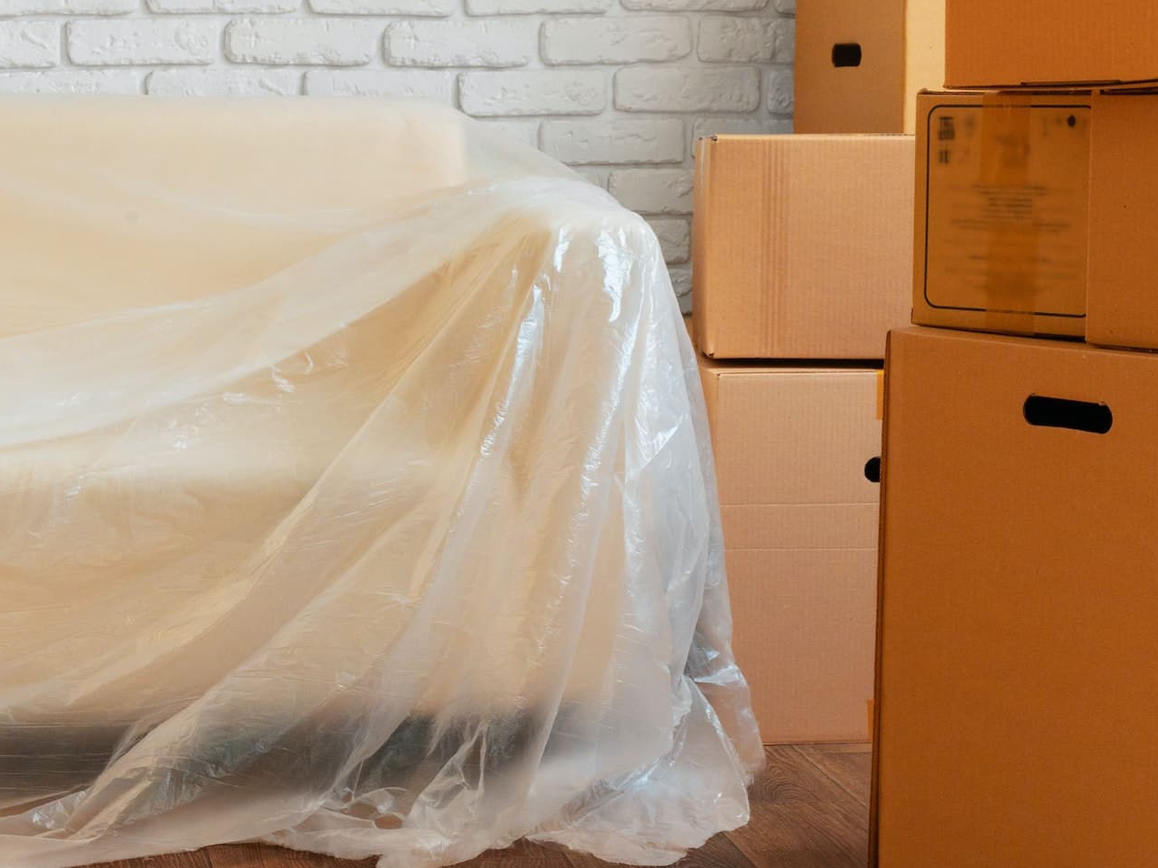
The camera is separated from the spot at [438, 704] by 2.73 m.
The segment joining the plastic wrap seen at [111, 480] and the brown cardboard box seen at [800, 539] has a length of 0.83 m.
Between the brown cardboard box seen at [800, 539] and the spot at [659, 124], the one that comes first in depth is the brown cardboard box seen at [800, 539].
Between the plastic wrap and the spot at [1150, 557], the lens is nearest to the spot at [1150, 557].
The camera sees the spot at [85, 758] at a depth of 2.80 m.
